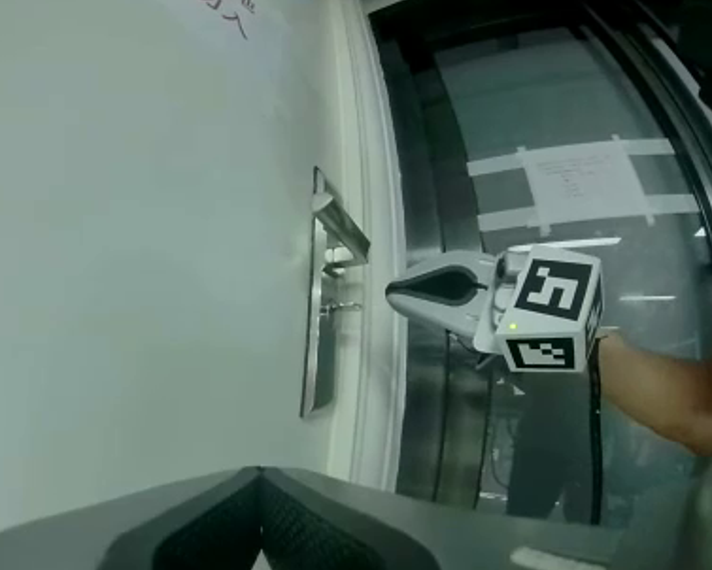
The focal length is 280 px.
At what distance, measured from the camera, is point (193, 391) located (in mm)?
174

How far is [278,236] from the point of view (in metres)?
0.296

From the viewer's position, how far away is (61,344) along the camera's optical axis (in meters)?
0.095

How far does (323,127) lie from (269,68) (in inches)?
5.33

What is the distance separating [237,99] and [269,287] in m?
0.203

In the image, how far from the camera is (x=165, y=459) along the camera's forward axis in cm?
14.1

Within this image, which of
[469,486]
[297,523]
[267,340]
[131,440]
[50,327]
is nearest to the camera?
[297,523]

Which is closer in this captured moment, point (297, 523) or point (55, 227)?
point (297, 523)

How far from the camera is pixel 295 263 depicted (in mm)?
322

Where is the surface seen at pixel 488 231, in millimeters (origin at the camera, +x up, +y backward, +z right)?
(147, -798, 359)

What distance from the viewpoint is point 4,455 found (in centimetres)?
5.2

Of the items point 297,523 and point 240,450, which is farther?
point 240,450

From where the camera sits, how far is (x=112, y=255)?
131 mm

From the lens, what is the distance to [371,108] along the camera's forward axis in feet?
1.891

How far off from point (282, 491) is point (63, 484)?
13.8cm

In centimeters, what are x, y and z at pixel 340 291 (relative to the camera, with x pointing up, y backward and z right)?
(-0.9, -39.5, -2.0)

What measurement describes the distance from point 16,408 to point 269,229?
258 mm

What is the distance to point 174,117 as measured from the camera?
18.5cm

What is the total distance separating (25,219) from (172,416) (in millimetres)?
158

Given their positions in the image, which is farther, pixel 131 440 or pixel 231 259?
pixel 231 259

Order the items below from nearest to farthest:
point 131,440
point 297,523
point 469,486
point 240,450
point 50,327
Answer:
point 297,523 → point 50,327 → point 131,440 → point 240,450 → point 469,486

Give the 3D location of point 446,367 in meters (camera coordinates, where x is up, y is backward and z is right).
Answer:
(-0.185, -0.673, 0.218)

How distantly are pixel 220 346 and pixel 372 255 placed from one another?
0.301 meters
